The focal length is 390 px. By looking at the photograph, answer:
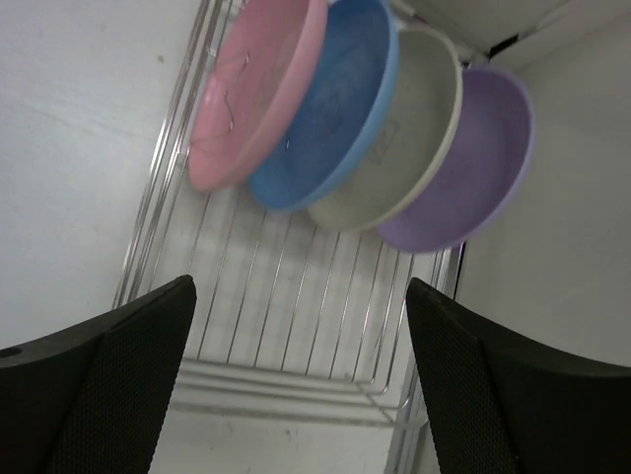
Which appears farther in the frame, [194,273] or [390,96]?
[194,273]

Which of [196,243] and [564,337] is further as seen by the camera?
[564,337]

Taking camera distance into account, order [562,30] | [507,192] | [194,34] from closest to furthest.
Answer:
[507,192]
[194,34]
[562,30]

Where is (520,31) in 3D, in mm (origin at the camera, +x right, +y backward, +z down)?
(298, -556, -308)

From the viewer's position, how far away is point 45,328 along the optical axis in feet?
1.14

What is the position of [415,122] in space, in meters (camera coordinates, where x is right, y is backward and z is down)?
(0.087, -0.337, -0.105)

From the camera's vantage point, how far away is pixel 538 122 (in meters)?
0.55

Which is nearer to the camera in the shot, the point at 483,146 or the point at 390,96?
the point at 390,96

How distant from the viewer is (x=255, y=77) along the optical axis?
337 mm

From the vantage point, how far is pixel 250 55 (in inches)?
13.80

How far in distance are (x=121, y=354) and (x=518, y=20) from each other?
2.135ft

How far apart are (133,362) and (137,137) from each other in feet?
1.10

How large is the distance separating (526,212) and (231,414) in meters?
0.46

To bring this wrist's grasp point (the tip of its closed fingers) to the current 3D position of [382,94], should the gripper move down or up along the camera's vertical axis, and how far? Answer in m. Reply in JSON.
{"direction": "up", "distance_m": 0.116}

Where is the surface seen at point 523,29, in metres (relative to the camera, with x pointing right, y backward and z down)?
(0.299, -0.550, -0.308)

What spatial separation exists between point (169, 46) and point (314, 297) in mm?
310

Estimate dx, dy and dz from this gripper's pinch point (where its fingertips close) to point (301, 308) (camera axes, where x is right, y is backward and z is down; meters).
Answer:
(-0.011, -0.297, 0.059)

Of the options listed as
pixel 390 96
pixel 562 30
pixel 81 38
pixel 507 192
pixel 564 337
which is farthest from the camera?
pixel 562 30

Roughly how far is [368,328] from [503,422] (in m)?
0.42

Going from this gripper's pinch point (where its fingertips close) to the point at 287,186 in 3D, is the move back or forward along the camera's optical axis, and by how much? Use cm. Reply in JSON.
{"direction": "forward", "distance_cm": 20.1}

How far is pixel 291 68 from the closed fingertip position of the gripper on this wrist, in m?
0.15

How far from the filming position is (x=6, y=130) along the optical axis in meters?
0.34

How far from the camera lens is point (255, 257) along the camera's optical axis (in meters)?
0.42

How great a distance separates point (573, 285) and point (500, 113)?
0.763 ft

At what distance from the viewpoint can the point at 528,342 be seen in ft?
0.28

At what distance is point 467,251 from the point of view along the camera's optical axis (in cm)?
60.5

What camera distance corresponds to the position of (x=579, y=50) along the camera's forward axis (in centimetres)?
52.0
